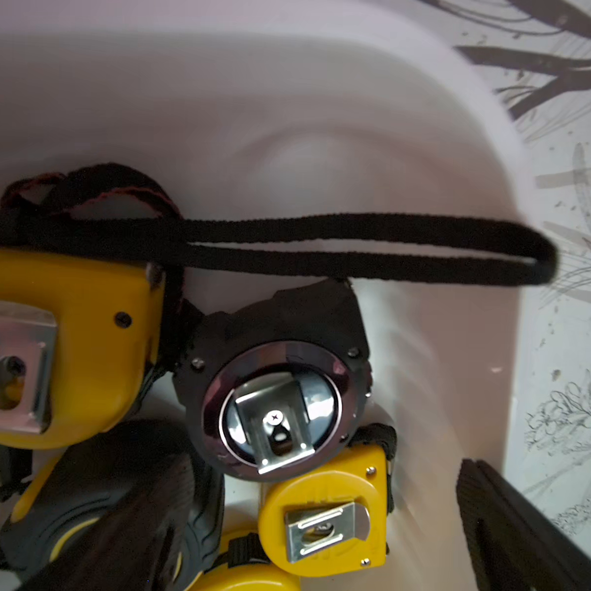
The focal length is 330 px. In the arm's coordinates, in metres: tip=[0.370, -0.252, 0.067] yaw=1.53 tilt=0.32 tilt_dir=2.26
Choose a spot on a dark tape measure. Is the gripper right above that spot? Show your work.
Dark tape measure: at (82, 485)
Where the gripper would land: (321, 444)
Gap right in the picture ≈ -0.075 m
Gap up in the picture ≈ -0.009 m
Picture right, in the arm's axes = (cos(yaw), sin(yaw)) = (cos(1.53), sin(1.53)) = (0.041, 0.999)
Picture up, in the arm's axes = (-sin(yaw), cos(yaw)) = (-0.999, 0.041)
Move = gap right × picture right + gap up × picture up = -0.075 × (0.041, 0.999) + (-0.009) × (-0.999, 0.041) = (0.006, -0.075) m
New position = tip + move = (0.370, -0.252) + (0.006, -0.075) = (0.376, -0.327) m
Distance to move = √(0.006² + (-0.075)²) = 0.075 m
Lined up (within 0.02 m)? 0.075 ≥ 0.02, so no
